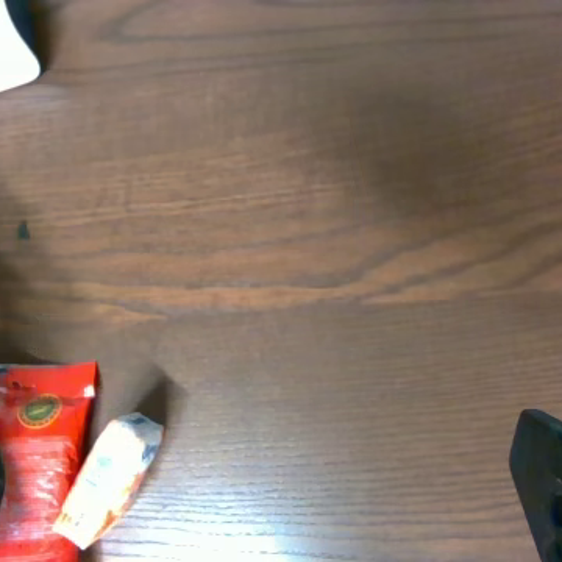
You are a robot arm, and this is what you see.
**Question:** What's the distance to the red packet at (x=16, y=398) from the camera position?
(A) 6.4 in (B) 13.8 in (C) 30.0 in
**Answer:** (B) 13.8 in

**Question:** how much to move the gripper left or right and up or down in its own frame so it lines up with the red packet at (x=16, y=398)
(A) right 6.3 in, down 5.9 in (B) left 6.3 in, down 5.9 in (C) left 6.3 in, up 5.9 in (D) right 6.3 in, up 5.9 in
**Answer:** (B) left 6.3 in, down 5.9 in

